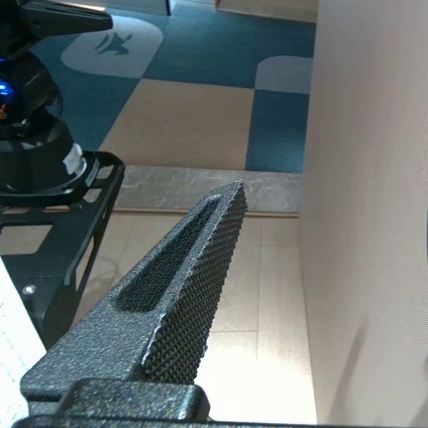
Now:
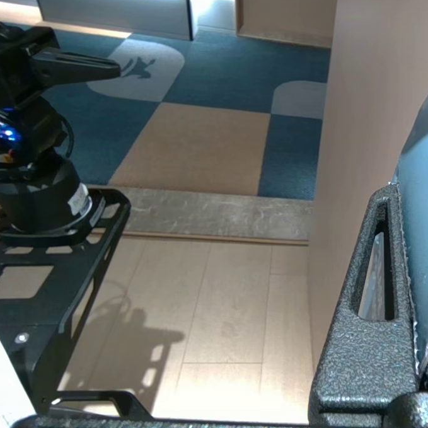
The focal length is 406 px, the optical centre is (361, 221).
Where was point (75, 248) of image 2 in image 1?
[73, 207]
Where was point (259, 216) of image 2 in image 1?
[247, 190]
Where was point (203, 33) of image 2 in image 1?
[181, 7]
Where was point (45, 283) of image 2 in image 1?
[45, 240]
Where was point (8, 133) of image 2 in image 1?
[1, 88]
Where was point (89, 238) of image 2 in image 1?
[86, 198]
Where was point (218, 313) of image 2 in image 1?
hidden
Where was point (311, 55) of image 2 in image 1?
[294, 30]
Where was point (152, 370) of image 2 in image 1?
hidden
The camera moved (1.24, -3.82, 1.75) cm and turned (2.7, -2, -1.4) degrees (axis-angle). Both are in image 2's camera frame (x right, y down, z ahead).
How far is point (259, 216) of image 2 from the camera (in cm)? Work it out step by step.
Match in image 1: (247, 190)
Lens distortion: small
Without the rotation = (247, 190) rotated by (-2.7, 2, 1.4) degrees = (263, 207)
Parallax in y = 207 - 216 = -9 px, too small to triangulate
Depth ~ 156.8 cm
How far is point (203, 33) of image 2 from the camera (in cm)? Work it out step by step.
Match in image 1: (181, 7)
Lens distortion: small
Without the rotation = (181, 7) rotated by (-2.7, 2, 1.4) degrees = (206, 30)
Parallax in x = 206 - 203 = 3 px, too small to triangulate
Depth ~ 319.1 cm
